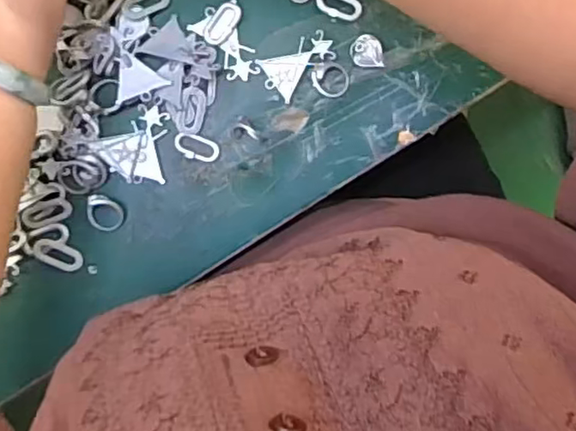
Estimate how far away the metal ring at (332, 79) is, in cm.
34.7
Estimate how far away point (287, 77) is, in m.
0.346
